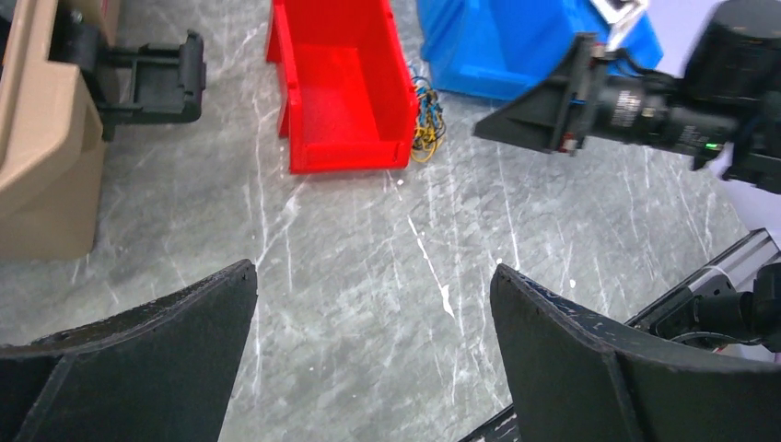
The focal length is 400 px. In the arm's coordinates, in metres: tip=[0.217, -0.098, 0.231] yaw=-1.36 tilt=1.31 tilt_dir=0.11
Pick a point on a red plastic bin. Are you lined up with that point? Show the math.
Red plastic bin: pixel (348, 114)
Going straight down, the gripper lands at: (287, 337)
Offset right in the image: about 0.038 m
Offset up in the image: about 0.236 m
Image right, in the arm's axes = (cos(yaw), sin(yaw)) = (cos(-1.36), sin(-1.36)) = (0.209, -0.978)
Image up, in the arm's axes = (-sin(yaw), cos(yaw)) = (0.978, 0.209)
Move = offset right * image right + offset up * image up = 0.038 * (0.209, -0.978) + 0.236 * (0.978, 0.209) = (0.239, 0.012) m
Target = tip + move = (0.217, -0.098) + (0.239, 0.012) = (0.456, -0.086) m
Distance to move = sqrt(0.239^2 + 0.012^2) = 0.239 m
Lined up (within 0.02 m)? 0.239 >= 0.02, so no
